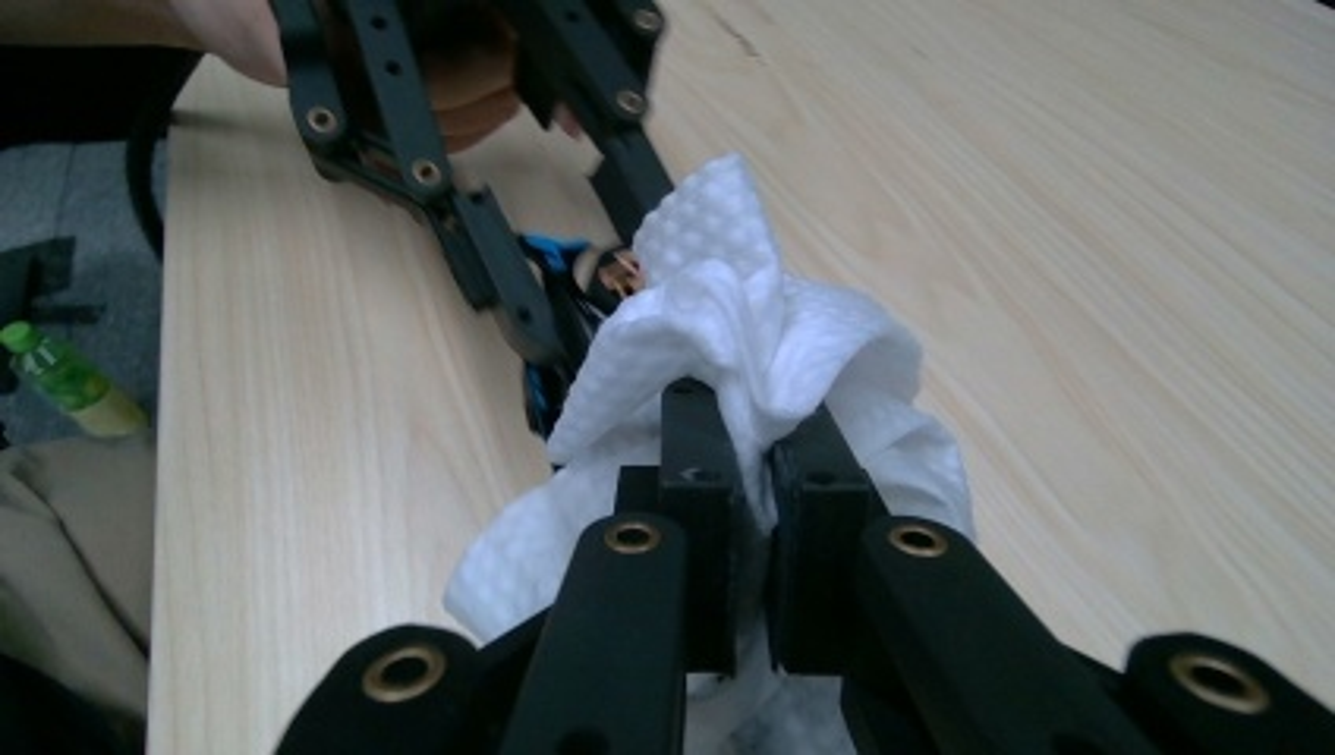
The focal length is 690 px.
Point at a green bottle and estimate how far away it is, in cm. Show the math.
Pixel: (64, 379)
Endpoints: (51, 404), (88, 362)
Size in pixels = sqrt((88 - 51)^2 + (404 - 362)^2) = 56 px
Real size ≈ 6.7 cm
Depth = focal length * real size / size in pixels = 690 * 6.7 / 56 = 82.6 cm
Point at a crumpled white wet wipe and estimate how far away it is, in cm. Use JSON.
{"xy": [757, 357], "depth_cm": 9.4}
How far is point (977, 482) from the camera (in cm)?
19.2
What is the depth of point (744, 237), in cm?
10.4
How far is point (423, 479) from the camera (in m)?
0.19
